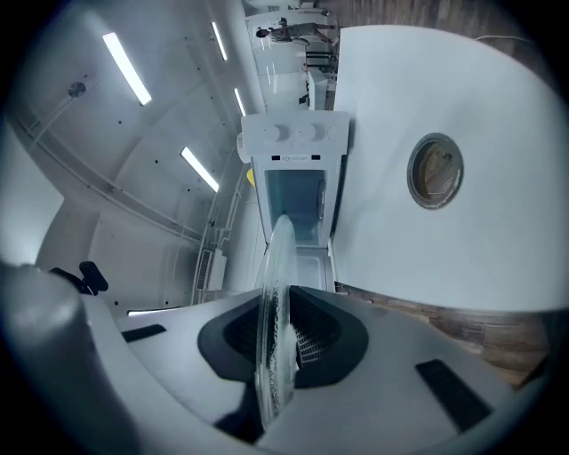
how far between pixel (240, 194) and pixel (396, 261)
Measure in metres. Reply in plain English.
Pixel (240, 194) and pixel (396, 261) sit about 4.13 m from each other.

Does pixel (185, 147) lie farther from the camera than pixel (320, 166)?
Yes

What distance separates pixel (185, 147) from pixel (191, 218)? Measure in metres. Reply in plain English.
Between pixel (185, 147) and pixel (191, 218), the distance is 1.62 m.

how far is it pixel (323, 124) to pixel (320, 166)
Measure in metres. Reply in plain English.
The straight-line distance between pixel (323, 124) and pixel (320, 166) is 0.10 m.

